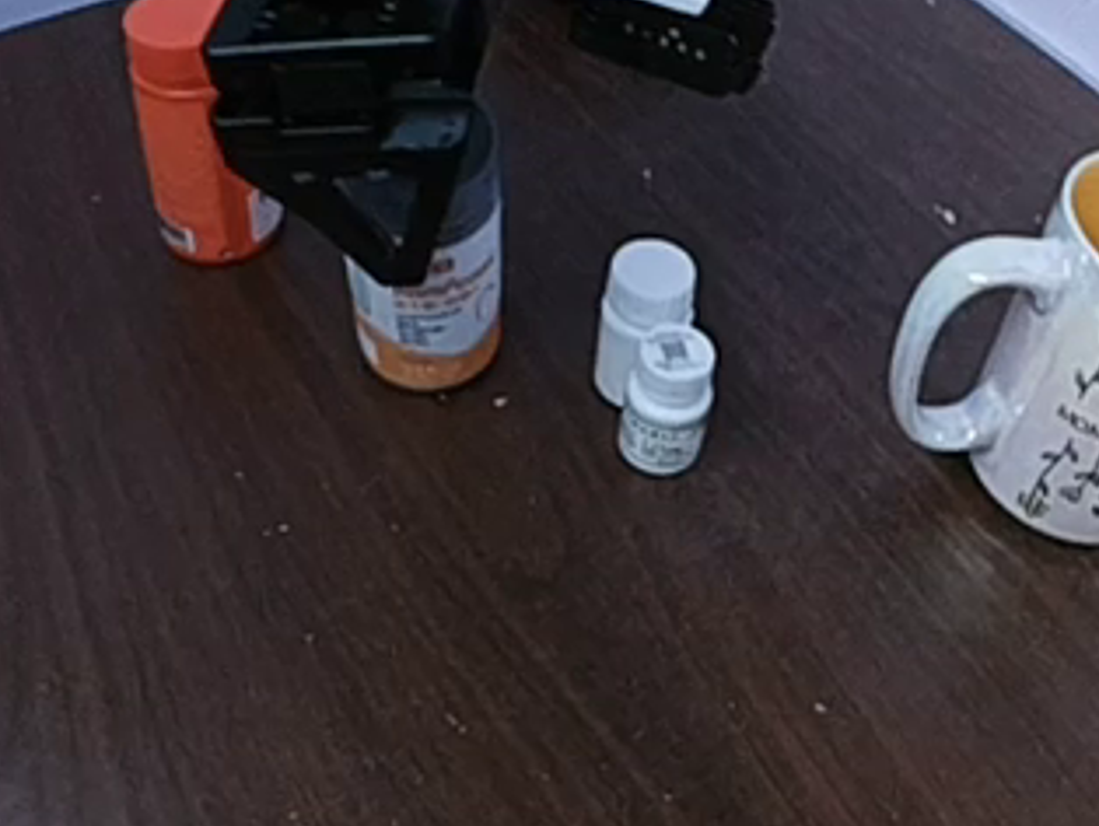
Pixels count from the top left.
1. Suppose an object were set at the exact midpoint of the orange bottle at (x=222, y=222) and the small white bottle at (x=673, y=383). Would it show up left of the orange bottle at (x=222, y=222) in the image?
no
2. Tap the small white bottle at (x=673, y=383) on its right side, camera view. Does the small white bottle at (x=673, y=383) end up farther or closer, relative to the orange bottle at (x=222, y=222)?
closer
